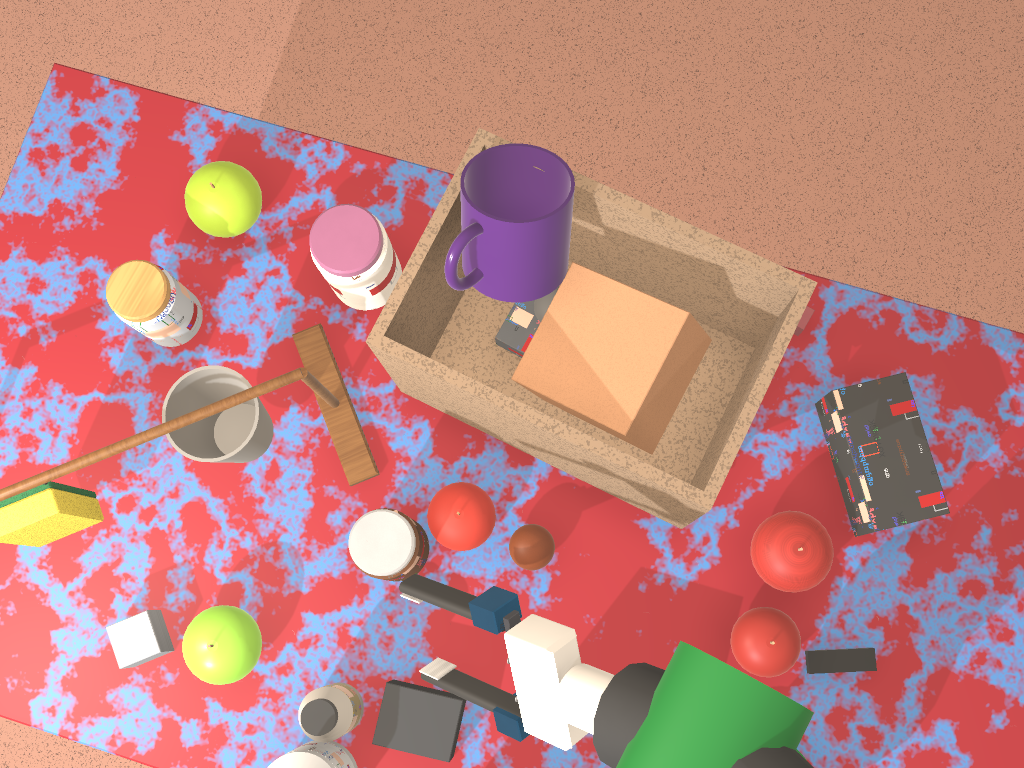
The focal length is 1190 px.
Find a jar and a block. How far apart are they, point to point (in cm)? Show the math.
Jar: pixel (154, 303), depth ≈ 107.4 cm
Block: pixel (840, 660), depth ≈ 108.8 cm
Offset across the image ≈ 70.1 cm
Depth offset = 108.8 - 107.4 = 1.4 cm
Straight-line distance = √(offset across the image² + depth offset²) = √(70.1² + 1.4²) = 70.1 cm
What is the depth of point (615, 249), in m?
1.072
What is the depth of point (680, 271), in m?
1.043
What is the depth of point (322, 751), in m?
1.034
